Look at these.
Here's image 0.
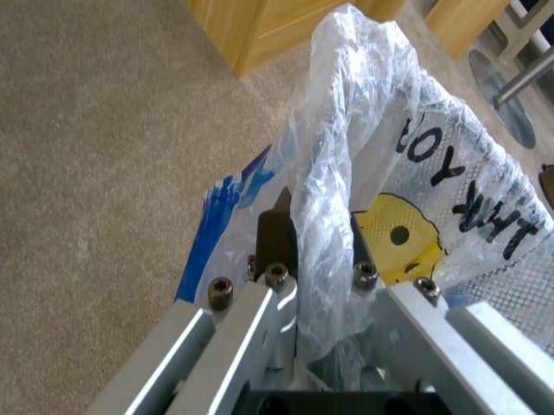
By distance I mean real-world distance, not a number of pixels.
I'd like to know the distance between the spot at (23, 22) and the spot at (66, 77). About 9.3 cm.
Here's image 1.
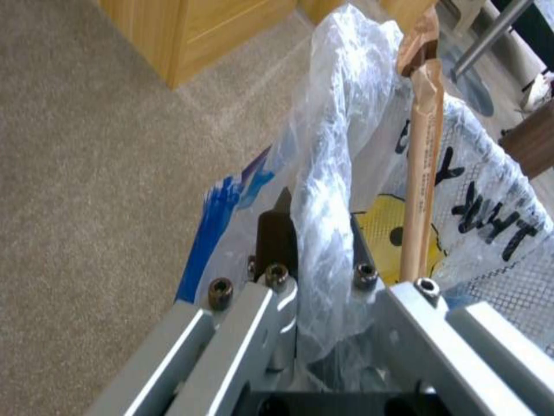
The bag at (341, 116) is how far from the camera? 10.9 cm.
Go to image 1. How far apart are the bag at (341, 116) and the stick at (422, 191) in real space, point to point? Roughly 9.0 cm in a straight line.
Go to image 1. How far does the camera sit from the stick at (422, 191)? 17.0 cm.
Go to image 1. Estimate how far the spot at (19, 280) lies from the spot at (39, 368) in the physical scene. Best guess: 9.2 cm.
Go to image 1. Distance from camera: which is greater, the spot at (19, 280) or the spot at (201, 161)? My answer is the spot at (201, 161).
